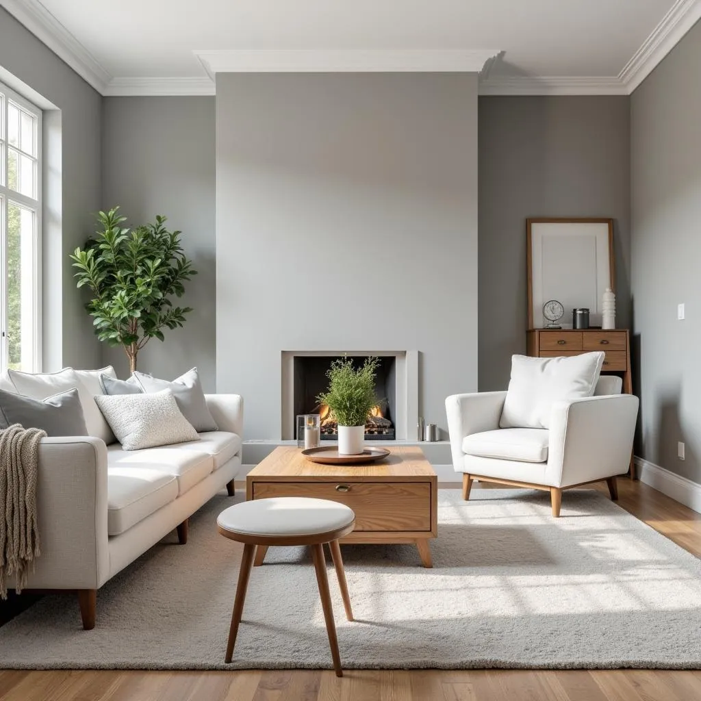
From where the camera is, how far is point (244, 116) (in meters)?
4.88

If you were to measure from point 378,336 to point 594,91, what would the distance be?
8.41 feet

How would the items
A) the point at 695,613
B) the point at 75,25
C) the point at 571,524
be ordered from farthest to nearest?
the point at 75,25 > the point at 571,524 > the point at 695,613

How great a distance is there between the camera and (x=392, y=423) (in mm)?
5141

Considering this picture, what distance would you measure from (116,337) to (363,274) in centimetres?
180

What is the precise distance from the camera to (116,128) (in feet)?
17.4

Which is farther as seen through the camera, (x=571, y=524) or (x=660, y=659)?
(x=571, y=524)

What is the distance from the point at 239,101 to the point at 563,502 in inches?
139

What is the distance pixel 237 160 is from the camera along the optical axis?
488 cm

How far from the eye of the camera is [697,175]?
400cm

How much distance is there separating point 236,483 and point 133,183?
2.48 meters

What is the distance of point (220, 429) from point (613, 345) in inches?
111

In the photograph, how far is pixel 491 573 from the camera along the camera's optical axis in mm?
2771

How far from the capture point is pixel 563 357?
437 cm

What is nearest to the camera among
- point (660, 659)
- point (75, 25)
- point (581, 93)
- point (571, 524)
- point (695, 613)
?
point (660, 659)

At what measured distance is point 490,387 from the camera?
528 cm

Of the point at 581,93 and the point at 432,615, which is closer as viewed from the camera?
the point at 432,615

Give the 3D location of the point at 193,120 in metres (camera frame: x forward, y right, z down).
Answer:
(5.31, -1.23, -1.80)

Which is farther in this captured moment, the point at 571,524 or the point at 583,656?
the point at 571,524

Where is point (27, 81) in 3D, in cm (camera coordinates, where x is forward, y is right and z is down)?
(414, -198, -165)

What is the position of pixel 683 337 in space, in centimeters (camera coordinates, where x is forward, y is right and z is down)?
(419, 206, -8)

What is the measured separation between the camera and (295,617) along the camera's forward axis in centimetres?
230

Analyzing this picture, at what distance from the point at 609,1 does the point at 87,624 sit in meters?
4.23
